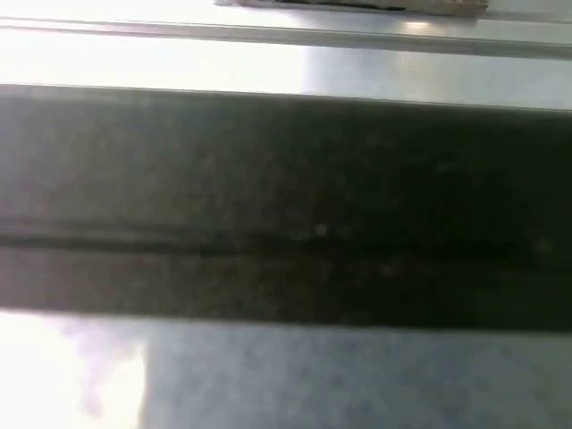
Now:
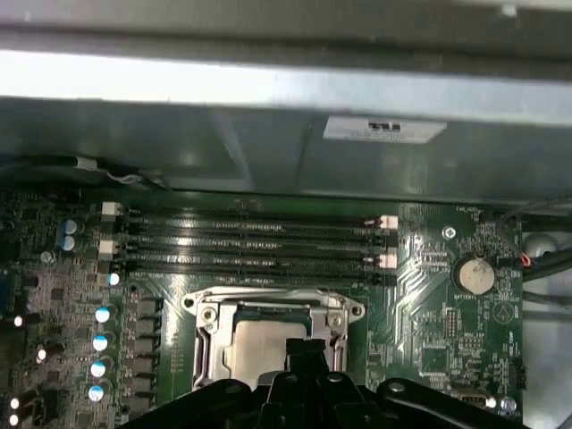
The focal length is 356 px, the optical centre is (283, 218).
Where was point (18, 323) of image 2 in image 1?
out of view
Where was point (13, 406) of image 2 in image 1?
out of view
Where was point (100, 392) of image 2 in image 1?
out of view
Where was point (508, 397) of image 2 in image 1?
out of view
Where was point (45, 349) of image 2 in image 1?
out of view
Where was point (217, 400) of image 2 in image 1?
on the gripper
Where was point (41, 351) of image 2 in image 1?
out of view
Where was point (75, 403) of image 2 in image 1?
out of view
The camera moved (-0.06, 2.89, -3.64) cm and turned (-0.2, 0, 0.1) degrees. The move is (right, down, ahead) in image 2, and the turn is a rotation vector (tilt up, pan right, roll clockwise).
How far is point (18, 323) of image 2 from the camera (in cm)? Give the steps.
Same point in image 1: out of view, so can't triangulate
Depth by eye ≈ 18.4 cm
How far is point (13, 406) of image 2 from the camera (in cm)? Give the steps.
Same point in image 1: out of view, so can't triangulate
Depth by eye ≈ 18.2 cm
